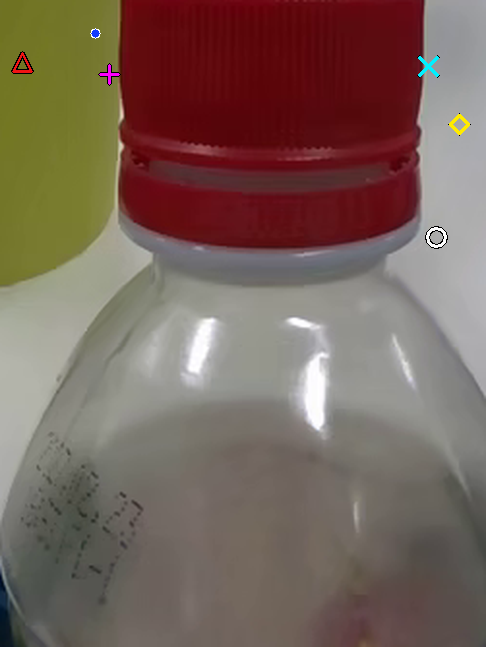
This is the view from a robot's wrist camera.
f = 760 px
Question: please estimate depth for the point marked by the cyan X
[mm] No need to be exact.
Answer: approximately 627 mm

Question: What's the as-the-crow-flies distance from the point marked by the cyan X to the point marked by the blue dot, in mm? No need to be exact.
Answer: approximately 372 mm

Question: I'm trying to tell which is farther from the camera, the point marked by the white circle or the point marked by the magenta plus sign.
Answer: the point marked by the white circle

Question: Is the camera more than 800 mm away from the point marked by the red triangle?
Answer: no

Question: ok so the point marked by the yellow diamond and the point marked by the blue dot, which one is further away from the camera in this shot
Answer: the point marked by the yellow diamond

